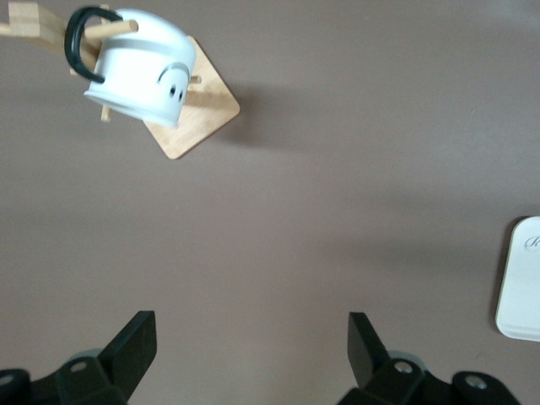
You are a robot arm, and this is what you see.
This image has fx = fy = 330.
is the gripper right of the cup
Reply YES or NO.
YES
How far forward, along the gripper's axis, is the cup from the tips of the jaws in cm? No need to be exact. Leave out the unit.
15
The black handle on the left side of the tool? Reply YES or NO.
YES
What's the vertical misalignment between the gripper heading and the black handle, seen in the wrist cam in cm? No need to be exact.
up by 20
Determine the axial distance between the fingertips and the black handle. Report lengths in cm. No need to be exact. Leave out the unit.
13
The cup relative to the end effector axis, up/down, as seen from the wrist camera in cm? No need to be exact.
up by 17
